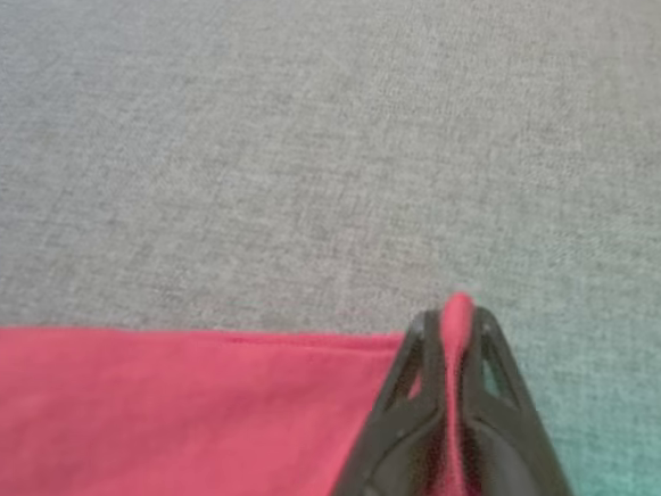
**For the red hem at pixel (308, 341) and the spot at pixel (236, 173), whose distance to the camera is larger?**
spot at pixel (236, 173)

